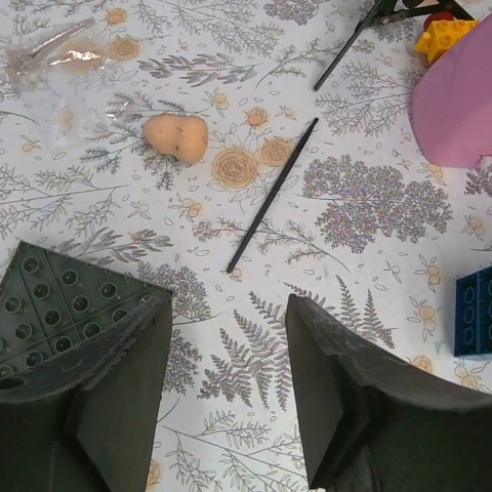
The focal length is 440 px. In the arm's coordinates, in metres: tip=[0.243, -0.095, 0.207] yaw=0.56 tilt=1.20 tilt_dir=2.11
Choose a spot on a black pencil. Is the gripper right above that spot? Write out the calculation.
Black pencil: pixel (300, 146)
Spot straight below the gripper: (213, 357)
Error right in the picture ≈ 0.074 m
Error up in the picture ≈ 0.182 m
Picture right, in the arm's axes = (cos(yaw), sin(yaw)) = (cos(0.56), sin(0.56)) = (0.847, 0.531)
Picture up, in the arm's axes = (-sin(yaw), cos(yaw)) = (-0.531, 0.847)
Move = error right × picture right + error up × picture up = 0.074 × (0.847, 0.531) + 0.182 × (-0.531, 0.847) = (-0.034, 0.193) m
New position = tip + move = (0.243, -0.095) + (-0.034, 0.193) = (0.209, 0.098) m
Distance to move = √((-0.034)² + 0.193²) = 0.196 m
Lined up (within 0.02 m)? 0.196 ≥ 0.02, so no
